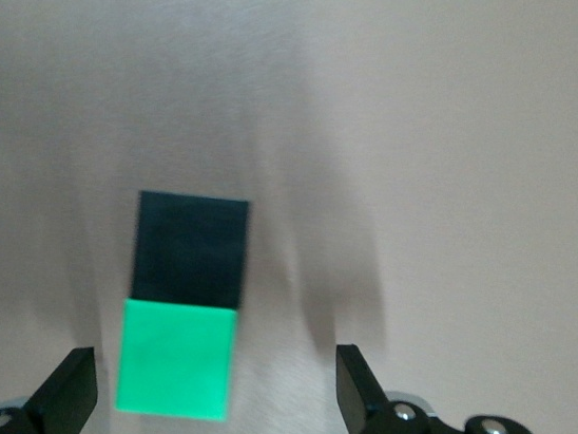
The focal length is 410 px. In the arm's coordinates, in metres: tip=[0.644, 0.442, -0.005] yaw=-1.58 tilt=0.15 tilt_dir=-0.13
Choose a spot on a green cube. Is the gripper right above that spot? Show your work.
Green cube: at (178, 345)
Spot straight below the gripper: (216, 353)
Offset right in the image ≈ -0.009 m
Offset up in the image ≈ 0.015 m
Image right, in the arm's axes = (cos(yaw), sin(yaw)) = (cos(-1.58), sin(-1.58)) = (-0.009, -1.000)
Image up, in the arm's axes = (-sin(yaw), cos(yaw)) = (1.000, -0.009)
Move = offset right * image right + offset up * image up = -0.009 * (-0.009, -1.000) + 0.015 * (1.000, -0.009) = (0.015, 0.009) m
New position = tip + move = (0.644, 0.442) + (0.015, 0.009) = (0.659, 0.451) m
Distance to move = sqrt(0.015^2 + 0.009^2) = 0.017 m
Lined up (within 0.02 m)? 0.017 < 0.02, so yes
